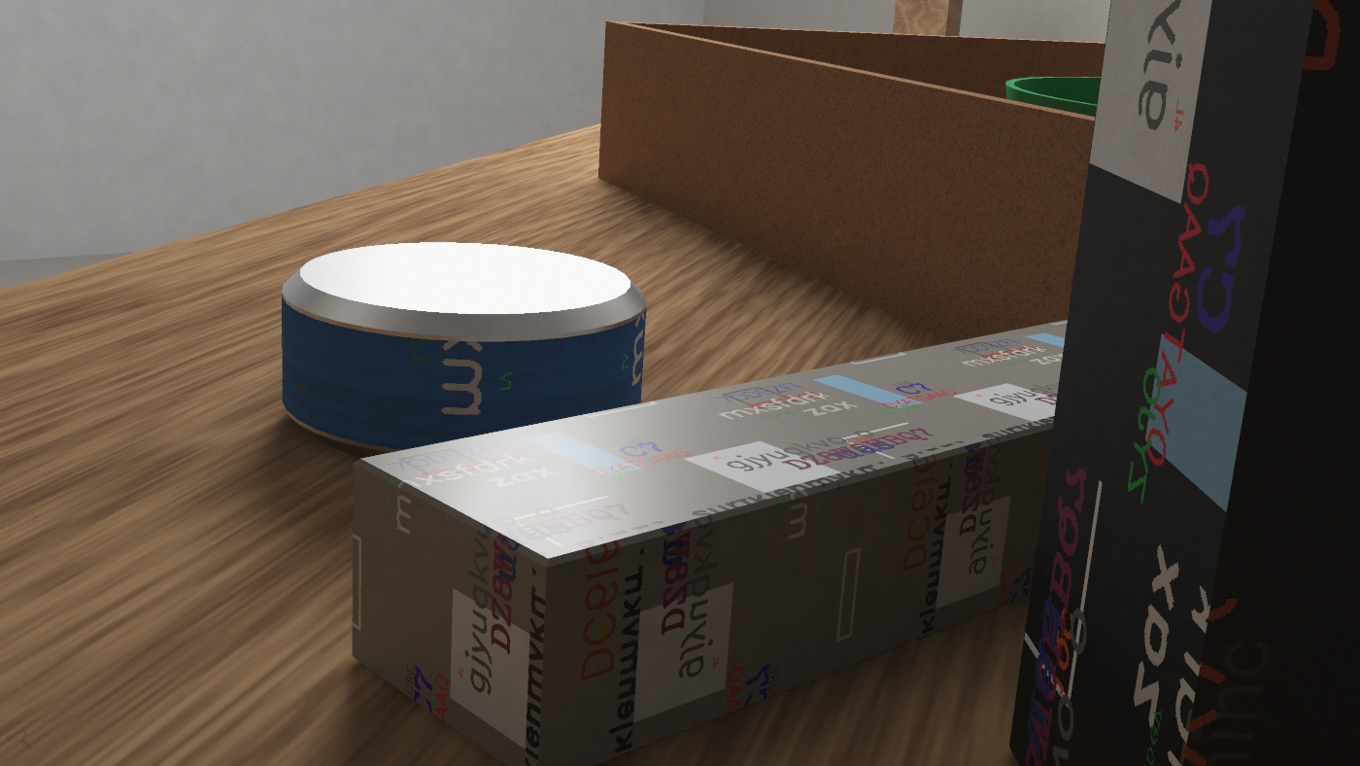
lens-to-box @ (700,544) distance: 22.2 centimeters
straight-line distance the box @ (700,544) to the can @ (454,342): 11.8 centimeters
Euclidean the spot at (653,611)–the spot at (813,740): 3.4 centimeters
